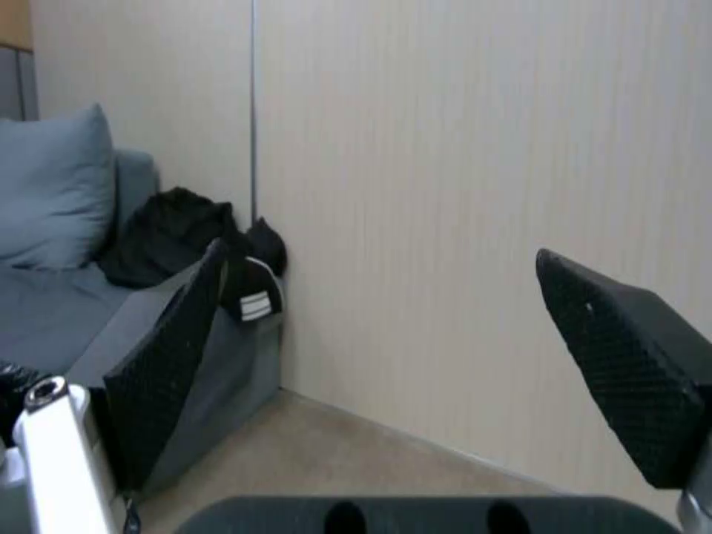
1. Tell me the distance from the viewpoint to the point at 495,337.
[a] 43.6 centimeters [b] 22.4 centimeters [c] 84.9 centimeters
c
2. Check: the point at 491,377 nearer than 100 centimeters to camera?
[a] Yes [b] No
a
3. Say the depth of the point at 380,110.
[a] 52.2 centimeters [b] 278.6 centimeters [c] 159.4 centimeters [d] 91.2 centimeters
d
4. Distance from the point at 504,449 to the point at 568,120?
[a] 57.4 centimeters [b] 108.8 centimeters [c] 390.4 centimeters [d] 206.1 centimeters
a
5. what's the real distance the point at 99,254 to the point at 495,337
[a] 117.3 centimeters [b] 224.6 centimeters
a
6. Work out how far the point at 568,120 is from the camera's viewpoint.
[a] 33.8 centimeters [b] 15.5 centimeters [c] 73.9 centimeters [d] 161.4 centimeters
c
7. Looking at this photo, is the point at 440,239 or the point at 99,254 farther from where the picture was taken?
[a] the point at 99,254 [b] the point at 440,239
a
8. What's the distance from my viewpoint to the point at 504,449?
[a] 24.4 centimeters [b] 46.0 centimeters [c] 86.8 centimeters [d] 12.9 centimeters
c
